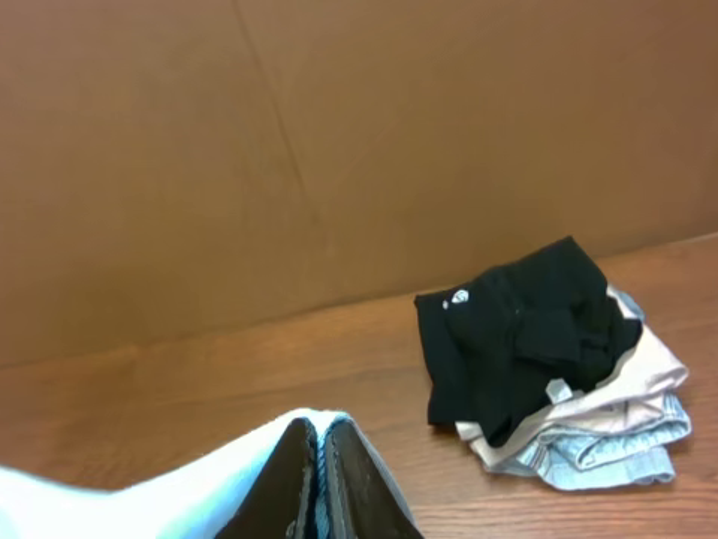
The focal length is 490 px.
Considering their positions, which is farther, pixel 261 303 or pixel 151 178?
pixel 261 303

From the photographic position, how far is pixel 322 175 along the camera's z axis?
2.317 ft

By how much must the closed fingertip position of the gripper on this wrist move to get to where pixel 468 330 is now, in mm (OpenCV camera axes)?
(152, 46, 562)

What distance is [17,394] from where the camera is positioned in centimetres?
93.2

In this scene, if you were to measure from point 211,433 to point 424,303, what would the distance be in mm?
399

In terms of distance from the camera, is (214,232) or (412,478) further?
(214,232)

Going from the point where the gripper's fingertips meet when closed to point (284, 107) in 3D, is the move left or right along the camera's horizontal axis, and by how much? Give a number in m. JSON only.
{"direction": "left", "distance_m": 0.088}

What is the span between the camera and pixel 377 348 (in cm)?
82.3

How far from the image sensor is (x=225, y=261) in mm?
811

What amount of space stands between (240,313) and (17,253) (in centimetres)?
39.0

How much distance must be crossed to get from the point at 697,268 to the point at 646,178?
170mm

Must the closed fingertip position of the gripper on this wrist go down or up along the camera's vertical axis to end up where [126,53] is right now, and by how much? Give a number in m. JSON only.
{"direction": "up", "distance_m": 0.292}

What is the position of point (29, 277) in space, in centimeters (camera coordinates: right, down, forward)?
(-57.8, 1.5, 80.1)

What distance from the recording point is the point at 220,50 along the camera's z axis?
56.2 cm

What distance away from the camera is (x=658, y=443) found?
23.28 inches

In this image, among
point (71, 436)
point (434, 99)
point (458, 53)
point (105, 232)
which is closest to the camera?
point (458, 53)

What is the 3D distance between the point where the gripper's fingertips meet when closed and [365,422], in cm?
66.0

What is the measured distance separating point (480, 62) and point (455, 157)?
138 millimetres

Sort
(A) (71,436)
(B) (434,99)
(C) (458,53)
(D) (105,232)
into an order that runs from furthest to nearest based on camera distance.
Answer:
(A) (71,436) → (D) (105,232) → (B) (434,99) → (C) (458,53)

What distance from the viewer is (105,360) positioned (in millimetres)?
948

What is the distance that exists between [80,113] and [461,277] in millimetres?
651

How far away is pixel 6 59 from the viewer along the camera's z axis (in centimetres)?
54.0

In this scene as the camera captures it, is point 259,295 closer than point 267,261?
No

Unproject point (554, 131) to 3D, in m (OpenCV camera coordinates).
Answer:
(0.268, -0.191, 0.691)

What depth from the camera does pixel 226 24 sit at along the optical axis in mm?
543

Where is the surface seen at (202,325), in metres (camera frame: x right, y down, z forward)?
(-0.306, 0.110, 0.929)

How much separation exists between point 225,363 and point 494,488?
493 mm
